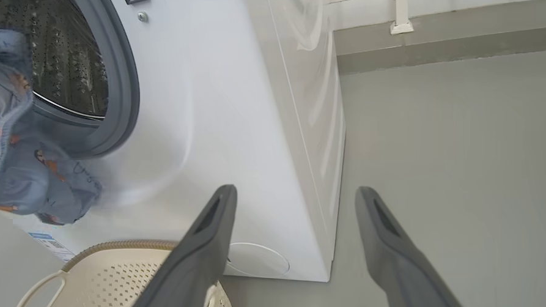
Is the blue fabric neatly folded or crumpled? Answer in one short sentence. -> The blue fabric is crumpled.
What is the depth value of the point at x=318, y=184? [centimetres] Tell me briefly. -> Depth: 39.5 centimeters.
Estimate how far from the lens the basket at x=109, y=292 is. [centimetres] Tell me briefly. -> Roughly 53.5 centimeters.
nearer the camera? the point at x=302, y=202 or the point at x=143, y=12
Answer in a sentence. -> The point at x=143, y=12 is closest.
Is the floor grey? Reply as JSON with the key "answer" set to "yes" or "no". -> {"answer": "yes"}
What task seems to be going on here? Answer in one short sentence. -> Laundry is being moved between the washing machine and a basket.
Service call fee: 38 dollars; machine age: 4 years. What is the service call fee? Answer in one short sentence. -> The service call fee is 38 dollars.
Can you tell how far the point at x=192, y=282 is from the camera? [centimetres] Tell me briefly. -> 7.1 centimeters or so.
